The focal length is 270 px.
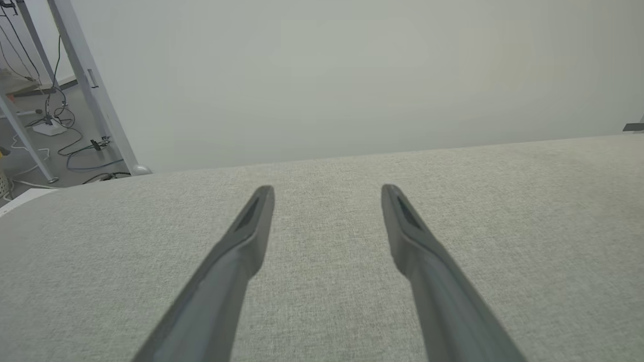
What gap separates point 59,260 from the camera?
0.725 ft

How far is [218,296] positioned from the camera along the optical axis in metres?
0.063

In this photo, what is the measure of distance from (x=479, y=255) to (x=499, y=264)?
1.4 centimetres

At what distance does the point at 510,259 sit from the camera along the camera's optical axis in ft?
0.669

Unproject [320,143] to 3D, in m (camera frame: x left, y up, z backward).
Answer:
(0.003, 0.082, -0.588)

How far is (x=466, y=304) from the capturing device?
6.2cm

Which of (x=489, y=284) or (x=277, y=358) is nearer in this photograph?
(x=277, y=358)

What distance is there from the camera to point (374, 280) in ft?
0.632

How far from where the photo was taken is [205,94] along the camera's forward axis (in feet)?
1.699

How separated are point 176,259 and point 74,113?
221.9 centimetres

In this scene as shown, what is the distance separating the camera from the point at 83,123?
1561 mm

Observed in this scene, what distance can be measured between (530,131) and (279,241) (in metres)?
0.641

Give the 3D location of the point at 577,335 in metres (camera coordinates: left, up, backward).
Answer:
(-0.151, -0.092, -0.156)

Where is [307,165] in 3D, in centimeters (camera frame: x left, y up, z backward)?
(1.8, 2.1, -35.3)

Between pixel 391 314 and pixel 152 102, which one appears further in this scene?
pixel 152 102

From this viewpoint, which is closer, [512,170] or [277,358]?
[277,358]

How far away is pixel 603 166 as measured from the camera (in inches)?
12.65

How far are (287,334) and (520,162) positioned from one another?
336mm

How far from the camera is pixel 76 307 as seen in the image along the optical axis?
183mm

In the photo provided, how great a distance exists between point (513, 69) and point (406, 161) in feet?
1.219

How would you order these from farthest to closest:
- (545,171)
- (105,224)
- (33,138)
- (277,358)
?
(33,138), (545,171), (105,224), (277,358)

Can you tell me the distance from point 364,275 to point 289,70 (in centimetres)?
41.9

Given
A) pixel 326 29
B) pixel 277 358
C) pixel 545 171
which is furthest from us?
pixel 326 29
